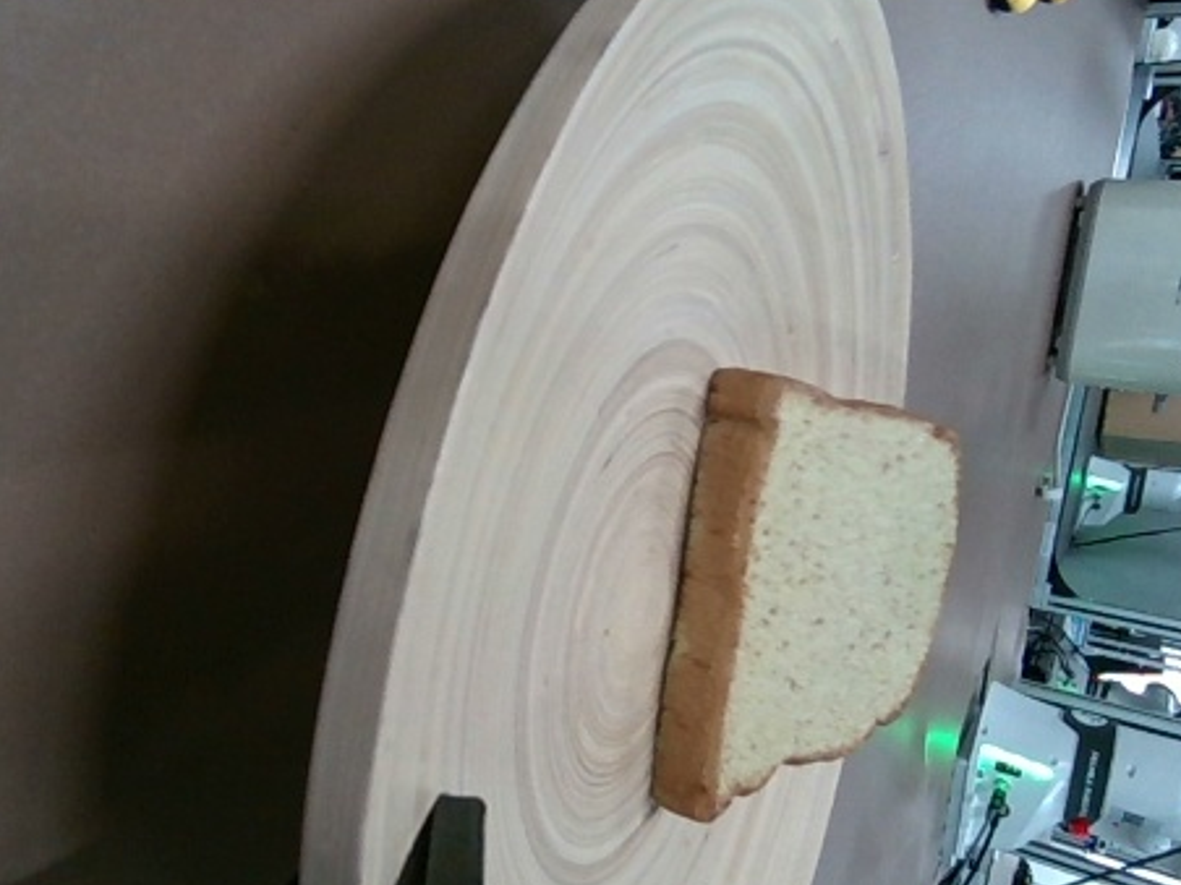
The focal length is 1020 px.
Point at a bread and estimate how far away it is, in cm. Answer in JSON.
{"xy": [819, 541], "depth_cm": 27.8}
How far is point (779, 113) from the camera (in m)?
0.22
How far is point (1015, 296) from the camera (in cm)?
88.2
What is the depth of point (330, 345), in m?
0.16
